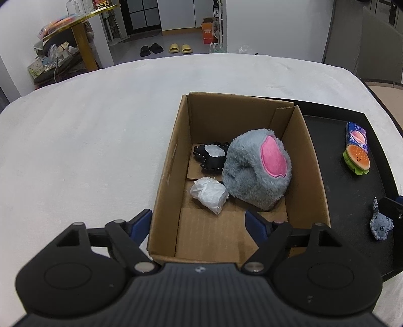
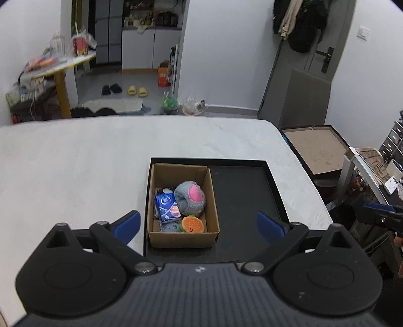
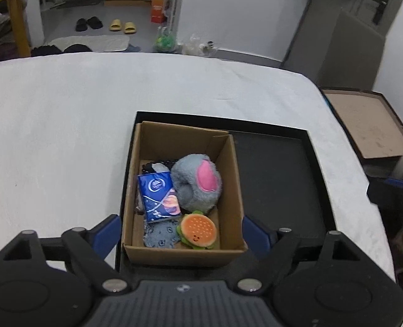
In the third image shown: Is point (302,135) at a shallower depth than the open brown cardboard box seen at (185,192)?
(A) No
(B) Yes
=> A
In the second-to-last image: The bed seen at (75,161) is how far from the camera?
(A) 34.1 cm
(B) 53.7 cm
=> B
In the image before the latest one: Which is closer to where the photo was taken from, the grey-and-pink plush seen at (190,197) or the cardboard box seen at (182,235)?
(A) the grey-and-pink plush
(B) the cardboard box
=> B
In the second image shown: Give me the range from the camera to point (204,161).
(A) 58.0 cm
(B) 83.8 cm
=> A
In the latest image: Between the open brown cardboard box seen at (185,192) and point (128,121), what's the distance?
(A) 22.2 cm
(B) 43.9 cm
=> A
